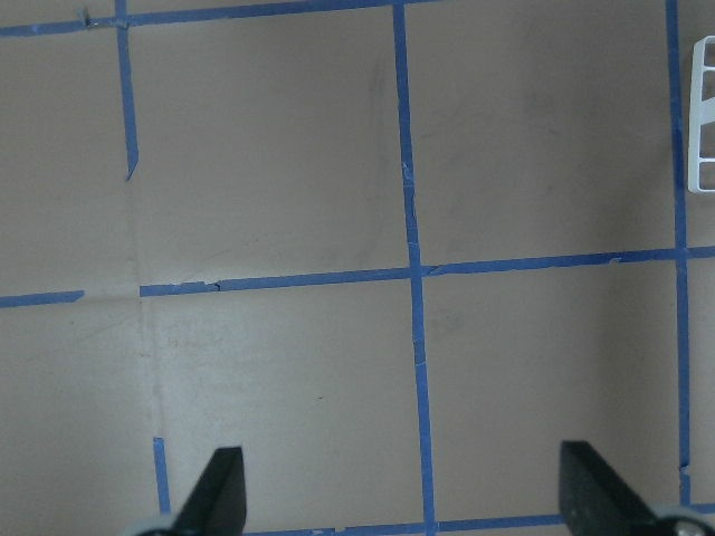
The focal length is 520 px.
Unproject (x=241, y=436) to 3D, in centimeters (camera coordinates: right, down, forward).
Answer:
(-10.9, 15.5, 47.8)

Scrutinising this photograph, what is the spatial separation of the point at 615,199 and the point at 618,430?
0.210 meters

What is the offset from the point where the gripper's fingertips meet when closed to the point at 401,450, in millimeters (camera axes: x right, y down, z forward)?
(27, 110, 317)

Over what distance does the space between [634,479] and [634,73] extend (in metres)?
0.366

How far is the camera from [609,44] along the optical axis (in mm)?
449

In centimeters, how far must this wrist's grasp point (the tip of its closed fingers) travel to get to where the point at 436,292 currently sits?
31.4

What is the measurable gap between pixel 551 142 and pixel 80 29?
0.424 m

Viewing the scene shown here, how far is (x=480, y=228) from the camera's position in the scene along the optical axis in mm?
462

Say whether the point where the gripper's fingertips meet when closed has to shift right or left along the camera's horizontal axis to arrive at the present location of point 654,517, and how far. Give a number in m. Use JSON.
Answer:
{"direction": "right", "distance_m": 0.051}

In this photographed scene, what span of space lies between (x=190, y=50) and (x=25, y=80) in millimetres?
150

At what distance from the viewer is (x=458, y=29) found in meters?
0.449

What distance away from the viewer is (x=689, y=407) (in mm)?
471

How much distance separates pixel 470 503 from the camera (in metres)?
0.480

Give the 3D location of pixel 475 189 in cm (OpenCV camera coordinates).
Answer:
(10.2, -7.0, 45.9)

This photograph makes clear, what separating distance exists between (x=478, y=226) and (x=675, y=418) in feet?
0.828

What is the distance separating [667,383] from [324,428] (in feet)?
1.031

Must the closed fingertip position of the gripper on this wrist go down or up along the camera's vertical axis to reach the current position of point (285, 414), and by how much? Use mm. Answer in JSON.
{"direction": "down", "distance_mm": 77}

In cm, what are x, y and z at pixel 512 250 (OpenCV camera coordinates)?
(13.6, -1.5, 46.3)

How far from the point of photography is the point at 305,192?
461mm

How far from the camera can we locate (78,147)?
46.1cm

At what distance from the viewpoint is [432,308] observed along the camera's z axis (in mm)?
468

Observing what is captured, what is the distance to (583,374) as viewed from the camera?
0.470m
